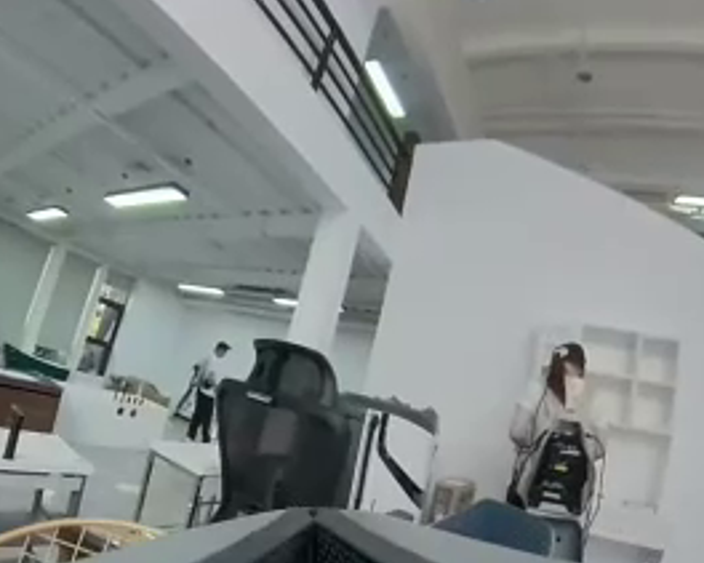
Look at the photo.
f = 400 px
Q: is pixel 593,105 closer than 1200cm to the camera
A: Yes.
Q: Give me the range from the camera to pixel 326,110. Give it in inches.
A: 103.2in.
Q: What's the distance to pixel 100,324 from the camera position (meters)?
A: 5.000m.
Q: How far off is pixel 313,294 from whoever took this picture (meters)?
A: 2.893m.
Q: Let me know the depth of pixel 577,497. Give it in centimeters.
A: 156.2cm.
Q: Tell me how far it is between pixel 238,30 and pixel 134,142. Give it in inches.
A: 63.0in.
